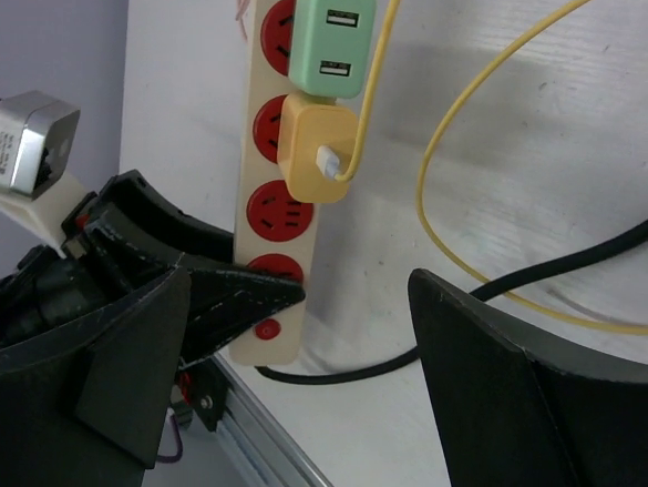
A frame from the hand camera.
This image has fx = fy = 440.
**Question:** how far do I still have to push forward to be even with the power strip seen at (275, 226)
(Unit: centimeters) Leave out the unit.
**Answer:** 7.3

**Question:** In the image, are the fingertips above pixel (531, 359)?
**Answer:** yes

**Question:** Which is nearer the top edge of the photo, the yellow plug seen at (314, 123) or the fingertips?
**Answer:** the yellow plug seen at (314, 123)

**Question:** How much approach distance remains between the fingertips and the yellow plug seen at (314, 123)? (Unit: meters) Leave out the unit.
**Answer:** 0.064

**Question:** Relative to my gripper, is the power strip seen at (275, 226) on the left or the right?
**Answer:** left

